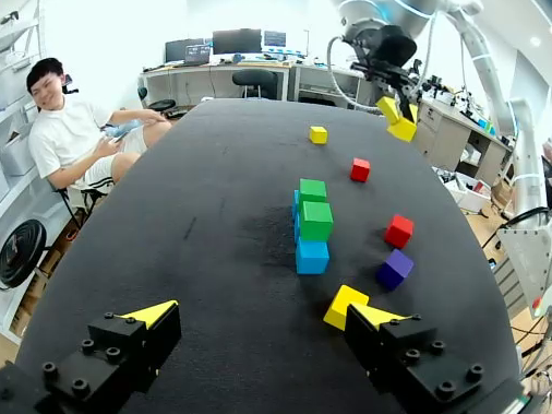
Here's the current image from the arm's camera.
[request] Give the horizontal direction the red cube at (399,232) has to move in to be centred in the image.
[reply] Left
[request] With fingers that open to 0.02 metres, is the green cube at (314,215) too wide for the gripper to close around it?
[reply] Yes
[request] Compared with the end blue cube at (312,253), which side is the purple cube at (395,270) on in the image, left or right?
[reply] Right
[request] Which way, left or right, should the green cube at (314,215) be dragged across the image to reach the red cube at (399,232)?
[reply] Right
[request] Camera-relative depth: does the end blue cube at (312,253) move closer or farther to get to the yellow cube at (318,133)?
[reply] Farther
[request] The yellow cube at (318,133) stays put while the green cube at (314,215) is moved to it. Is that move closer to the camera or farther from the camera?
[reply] Farther
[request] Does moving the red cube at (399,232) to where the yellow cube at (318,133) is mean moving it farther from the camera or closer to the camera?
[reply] Farther
